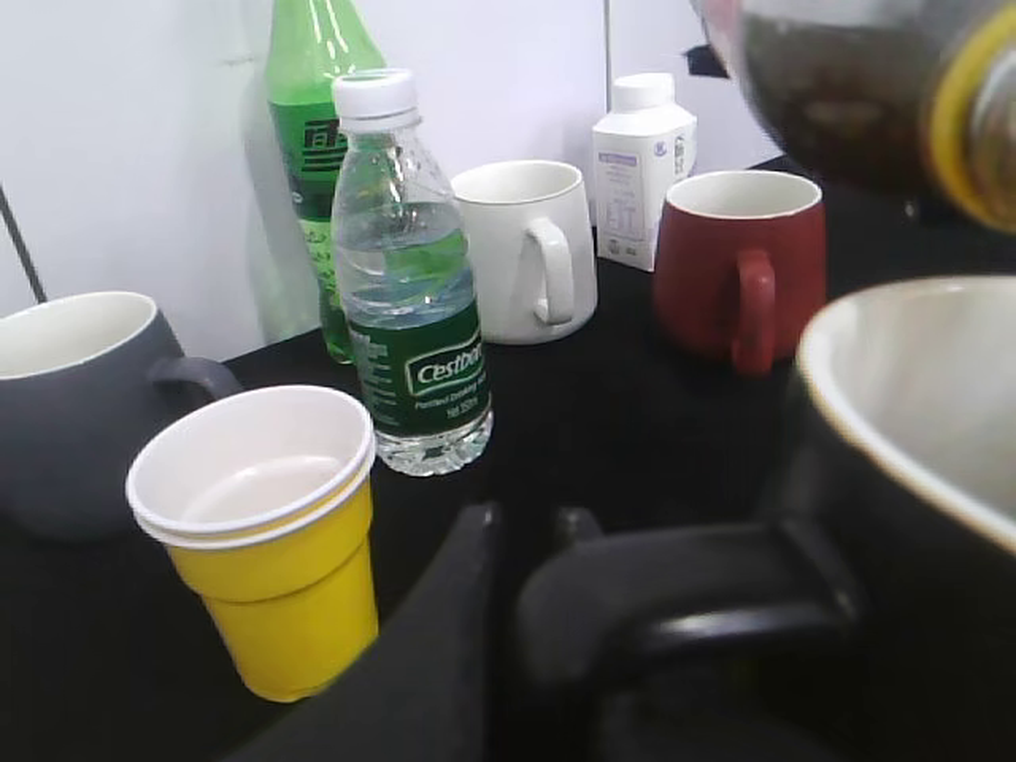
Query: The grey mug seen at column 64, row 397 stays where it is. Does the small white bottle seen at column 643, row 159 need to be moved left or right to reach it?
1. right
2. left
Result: 2
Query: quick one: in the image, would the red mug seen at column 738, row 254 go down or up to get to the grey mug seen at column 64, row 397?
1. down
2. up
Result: 1
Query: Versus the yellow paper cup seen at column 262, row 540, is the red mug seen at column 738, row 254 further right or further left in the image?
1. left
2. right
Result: 2
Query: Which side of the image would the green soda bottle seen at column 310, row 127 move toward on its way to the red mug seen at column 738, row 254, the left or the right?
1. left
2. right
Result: 2
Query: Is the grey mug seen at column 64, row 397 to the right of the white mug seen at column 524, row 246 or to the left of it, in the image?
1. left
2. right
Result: 1
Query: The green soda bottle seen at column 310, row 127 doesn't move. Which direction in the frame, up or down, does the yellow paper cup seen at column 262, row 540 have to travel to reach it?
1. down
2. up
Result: 2
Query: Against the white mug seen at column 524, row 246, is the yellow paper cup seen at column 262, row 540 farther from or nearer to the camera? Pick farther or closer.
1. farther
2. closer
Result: 2
